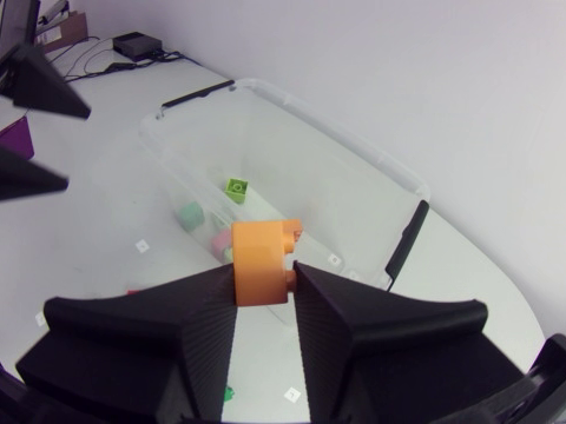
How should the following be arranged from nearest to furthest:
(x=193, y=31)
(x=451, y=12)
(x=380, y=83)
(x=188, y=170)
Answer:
1. (x=188, y=170)
2. (x=451, y=12)
3. (x=380, y=83)
4. (x=193, y=31)

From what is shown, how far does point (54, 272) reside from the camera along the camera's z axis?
27.7 cm

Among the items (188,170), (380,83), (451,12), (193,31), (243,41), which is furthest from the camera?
(193,31)

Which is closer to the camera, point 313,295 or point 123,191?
point 313,295

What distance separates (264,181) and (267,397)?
311 millimetres

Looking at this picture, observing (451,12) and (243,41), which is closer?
(451,12)

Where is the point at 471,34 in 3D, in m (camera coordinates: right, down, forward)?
(0.325, -0.291, 0.293)

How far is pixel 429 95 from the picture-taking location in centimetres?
41.5

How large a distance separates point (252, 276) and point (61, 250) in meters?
0.380

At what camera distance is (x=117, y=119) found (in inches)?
19.93

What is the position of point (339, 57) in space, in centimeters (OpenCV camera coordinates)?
(12.1, -32.1, 48.5)

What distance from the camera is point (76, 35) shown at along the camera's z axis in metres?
1.199

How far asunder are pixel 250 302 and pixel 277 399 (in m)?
0.247

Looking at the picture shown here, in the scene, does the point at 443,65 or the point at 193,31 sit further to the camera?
the point at 193,31

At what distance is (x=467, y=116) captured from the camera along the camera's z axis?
1.262 ft

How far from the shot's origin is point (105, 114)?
510mm

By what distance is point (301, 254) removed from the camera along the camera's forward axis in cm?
39.0

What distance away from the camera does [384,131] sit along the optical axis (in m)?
0.518

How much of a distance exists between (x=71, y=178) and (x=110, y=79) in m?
0.440

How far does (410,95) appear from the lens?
0.440 m

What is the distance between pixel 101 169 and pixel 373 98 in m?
0.551

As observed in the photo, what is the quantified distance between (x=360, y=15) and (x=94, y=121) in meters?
0.623

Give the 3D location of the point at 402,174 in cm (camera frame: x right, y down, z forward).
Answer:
(13.5, -4.0, 28.0)
